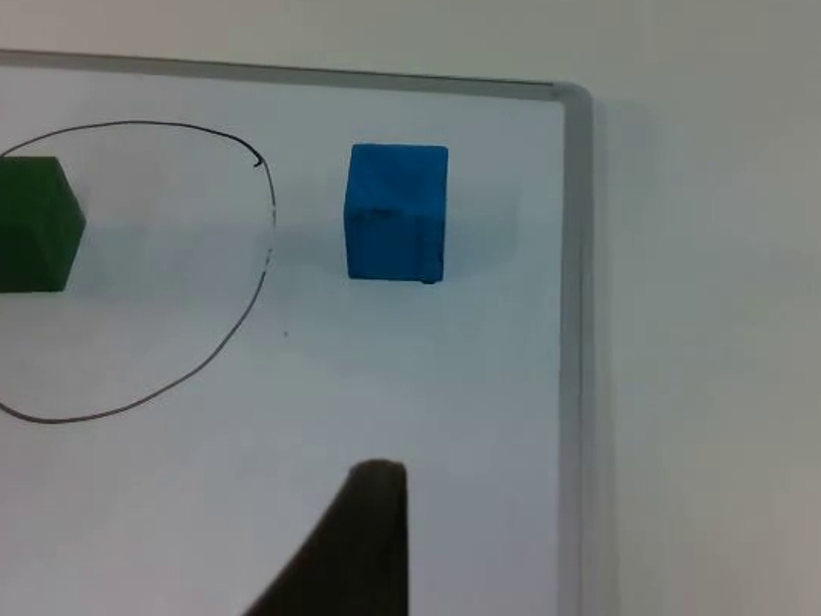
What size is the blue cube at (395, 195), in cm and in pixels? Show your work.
Physical size ≈ 6.9 cm
Edges: (392, 280), (398, 145)
Apparent size = √((398 − 392)² + (280 − 145)²) = 135 px
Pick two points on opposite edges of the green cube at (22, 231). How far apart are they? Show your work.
Physical size ≈ 6.7 cm
Edges: (22, 157), (22, 292)
Apparent size = 292 − 157 = 135 px
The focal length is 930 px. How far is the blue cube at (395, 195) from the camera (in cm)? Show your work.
Distance from the camera = focal length × physical size / apparent size = 930 × 6.9 / 135 = 47.5 cm
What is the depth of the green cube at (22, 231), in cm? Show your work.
Distance from the camera = focal length × physical size / apparent size = 930 × 6.7 / 135 = 46.2 cm
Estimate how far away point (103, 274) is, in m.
0.49
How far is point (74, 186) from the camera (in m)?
0.53
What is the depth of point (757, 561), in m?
0.39
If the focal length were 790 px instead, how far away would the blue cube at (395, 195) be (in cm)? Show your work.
Distance from the camera = focal length × physical size / apparent size = 790 × 6.9 / 135 = 40.4 cm
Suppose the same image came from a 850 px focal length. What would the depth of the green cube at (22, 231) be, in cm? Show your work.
Distance from the camera = focal length × physical size / apparent size = 850 × 6.7 / 135 = 42.2 cm
